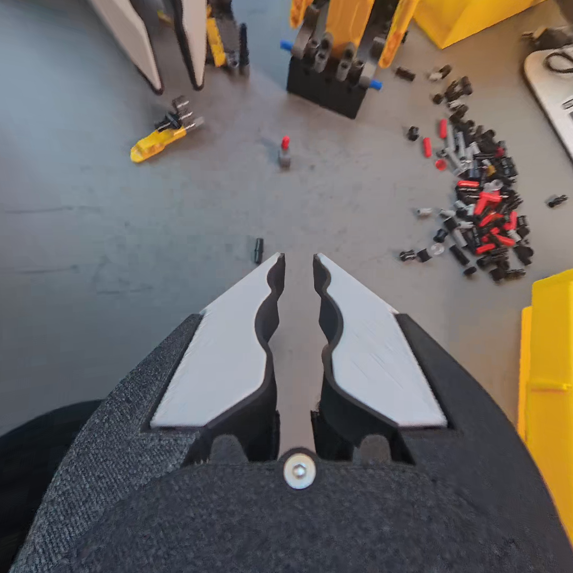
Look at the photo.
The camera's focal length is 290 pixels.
true distance point 116,275 to the short black pin @ 258,249: 82 millimetres
nearest pick (point 240,343, point 225,180): point 240,343
the short black pin @ 258,249 depth (from camera): 179 millimetres
measured depth of point 116,275: 171 millimetres
depth at point 319,367: 172 millimetres
